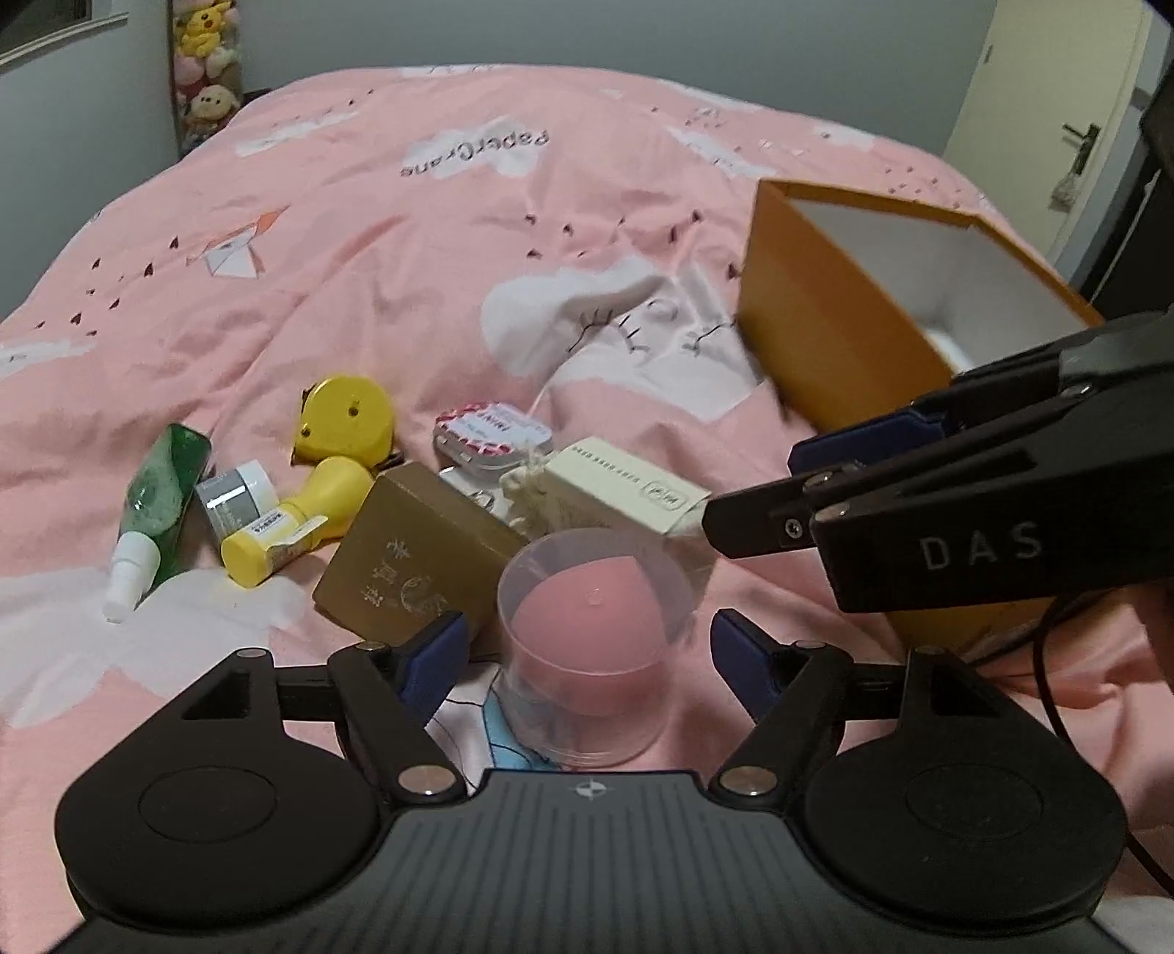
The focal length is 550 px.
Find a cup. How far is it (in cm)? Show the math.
Location: (596, 607)
Endpoints: (504, 648), (678, 648)
Size in pixels = 678 − 504 = 174 px
Actual size ≈ 5.1 cm
Depth = focal length × actual size ÷ size in pixels = 550 × 5.1 ÷ 174 = 16.1 cm
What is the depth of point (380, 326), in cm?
31.7
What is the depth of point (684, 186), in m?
0.540
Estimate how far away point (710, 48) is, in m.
1.577
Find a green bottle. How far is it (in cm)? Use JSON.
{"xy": [169, 475], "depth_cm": 20.0}
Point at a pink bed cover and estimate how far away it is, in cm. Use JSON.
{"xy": [446, 233], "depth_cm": 35.4}
